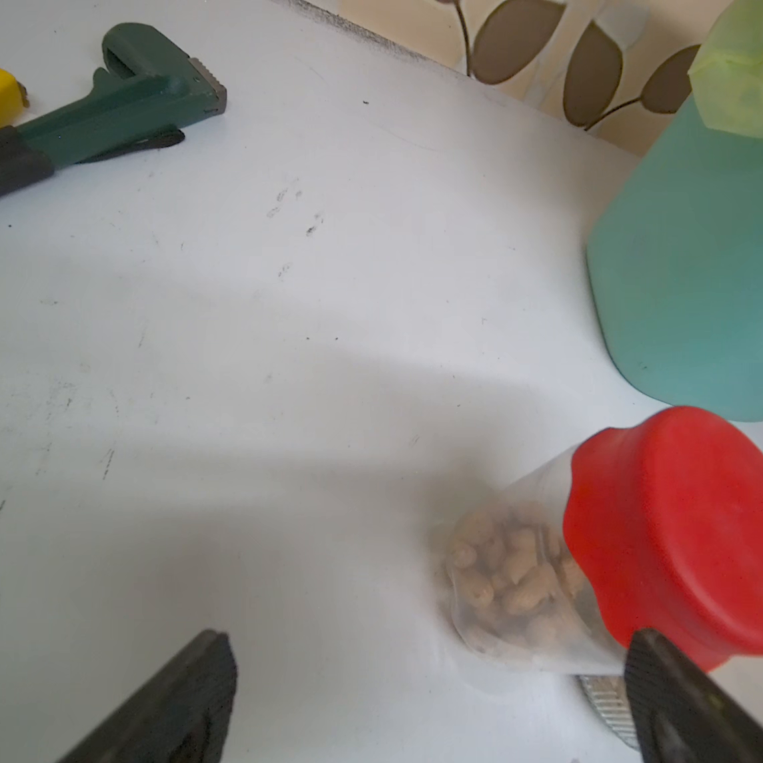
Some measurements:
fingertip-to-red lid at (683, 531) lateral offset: 6.5 cm to the right.
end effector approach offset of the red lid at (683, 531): 2.6 cm.
